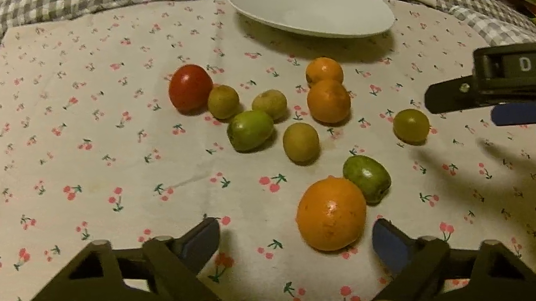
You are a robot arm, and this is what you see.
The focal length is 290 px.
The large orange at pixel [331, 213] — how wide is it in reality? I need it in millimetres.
42 mm
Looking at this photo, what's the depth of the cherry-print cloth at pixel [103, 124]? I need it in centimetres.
21.0 cm
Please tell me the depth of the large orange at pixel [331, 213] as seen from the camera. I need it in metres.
0.154 m
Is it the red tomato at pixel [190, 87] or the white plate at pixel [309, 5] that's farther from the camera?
the white plate
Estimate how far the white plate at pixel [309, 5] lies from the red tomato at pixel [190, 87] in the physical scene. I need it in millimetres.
252 mm
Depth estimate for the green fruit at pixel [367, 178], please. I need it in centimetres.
18.7 cm
